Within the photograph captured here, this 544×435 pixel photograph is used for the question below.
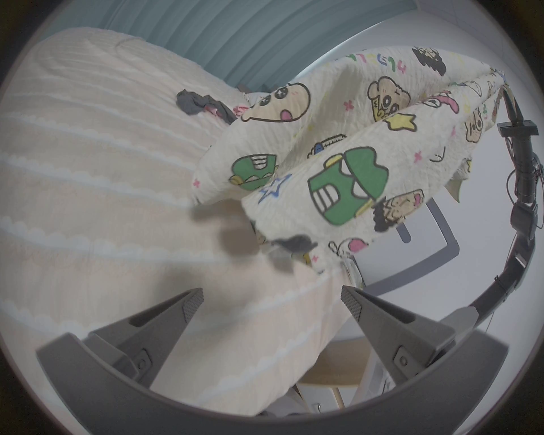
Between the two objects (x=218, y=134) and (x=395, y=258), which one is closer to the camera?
(x=218, y=134)

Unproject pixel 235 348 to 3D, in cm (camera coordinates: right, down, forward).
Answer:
(-4.1, 15.3, 13.2)

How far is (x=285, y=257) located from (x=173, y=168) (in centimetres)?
25.8

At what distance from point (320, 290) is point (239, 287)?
0.747ft

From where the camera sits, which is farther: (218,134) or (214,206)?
(218,134)

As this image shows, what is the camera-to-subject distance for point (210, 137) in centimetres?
31.5

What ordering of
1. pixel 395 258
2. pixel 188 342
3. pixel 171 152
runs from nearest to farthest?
1. pixel 188 342
2. pixel 171 152
3. pixel 395 258

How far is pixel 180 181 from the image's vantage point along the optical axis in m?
0.196

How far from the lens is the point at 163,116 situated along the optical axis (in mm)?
223

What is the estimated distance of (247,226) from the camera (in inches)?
10.14

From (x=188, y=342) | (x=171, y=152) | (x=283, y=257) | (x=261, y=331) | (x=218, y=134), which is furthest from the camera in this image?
(x=218, y=134)

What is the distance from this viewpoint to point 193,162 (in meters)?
0.234

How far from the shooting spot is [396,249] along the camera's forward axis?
1.556ft

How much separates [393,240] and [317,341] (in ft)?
1.680

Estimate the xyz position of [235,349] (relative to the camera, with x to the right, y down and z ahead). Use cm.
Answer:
(-4.1, 15.3, 13.2)

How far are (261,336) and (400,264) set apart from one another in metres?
0.605

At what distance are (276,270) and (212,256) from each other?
12.2 cm

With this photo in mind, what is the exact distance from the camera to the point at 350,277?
0.504 m

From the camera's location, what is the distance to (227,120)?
1.394 ft

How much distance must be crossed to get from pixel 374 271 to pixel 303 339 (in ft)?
1.605

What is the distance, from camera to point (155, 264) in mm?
124

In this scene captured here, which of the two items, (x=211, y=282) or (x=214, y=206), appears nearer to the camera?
(x=211, y=282)

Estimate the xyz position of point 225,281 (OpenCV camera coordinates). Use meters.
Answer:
(-0.058, 0.083, 0.174)
